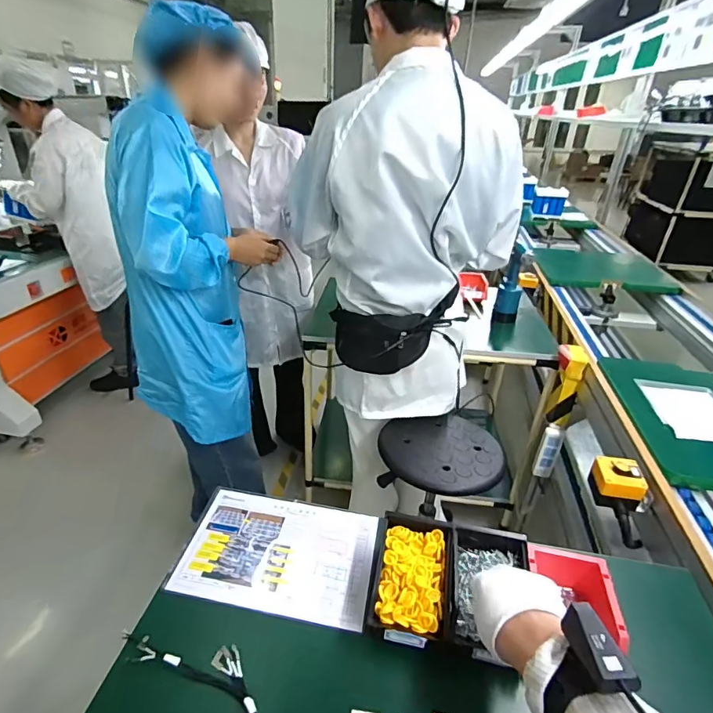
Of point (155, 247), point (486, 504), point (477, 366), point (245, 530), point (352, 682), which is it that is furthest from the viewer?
point (477, 366)

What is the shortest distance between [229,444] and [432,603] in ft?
2.873

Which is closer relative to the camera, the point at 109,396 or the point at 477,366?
the point at 109,396

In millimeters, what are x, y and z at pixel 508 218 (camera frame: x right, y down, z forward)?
(342, -307, 1083)

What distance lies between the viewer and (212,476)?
131.6cm

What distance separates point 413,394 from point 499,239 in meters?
0.425

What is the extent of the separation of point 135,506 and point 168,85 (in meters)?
1.590

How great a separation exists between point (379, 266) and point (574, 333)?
2.490ft

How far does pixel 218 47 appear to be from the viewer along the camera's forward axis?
1.125 meters

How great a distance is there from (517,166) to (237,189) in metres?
0.887

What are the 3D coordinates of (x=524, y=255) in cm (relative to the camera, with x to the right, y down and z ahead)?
(51.8, -30.7, 147.7)

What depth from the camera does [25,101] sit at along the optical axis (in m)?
1.803

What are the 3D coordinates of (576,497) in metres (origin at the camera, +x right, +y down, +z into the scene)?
(0.627, 0.412, 1.311)

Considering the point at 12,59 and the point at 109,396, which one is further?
the point at 109,396

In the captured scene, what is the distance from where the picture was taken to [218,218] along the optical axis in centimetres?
117.4

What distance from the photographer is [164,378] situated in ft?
3.973

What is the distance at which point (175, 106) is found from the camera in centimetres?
108.5

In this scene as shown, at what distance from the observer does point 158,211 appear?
3.124 ft

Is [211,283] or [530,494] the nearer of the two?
[211,283]

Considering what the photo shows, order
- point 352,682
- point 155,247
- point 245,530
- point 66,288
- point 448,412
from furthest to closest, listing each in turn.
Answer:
1. point 66,288
2. point 448,412
3. point 155,247
4. point 245,530
5. point 352,682

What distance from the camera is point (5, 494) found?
1.805 meters

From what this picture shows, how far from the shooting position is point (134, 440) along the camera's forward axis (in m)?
2.019

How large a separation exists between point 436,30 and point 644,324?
1407 millimetres
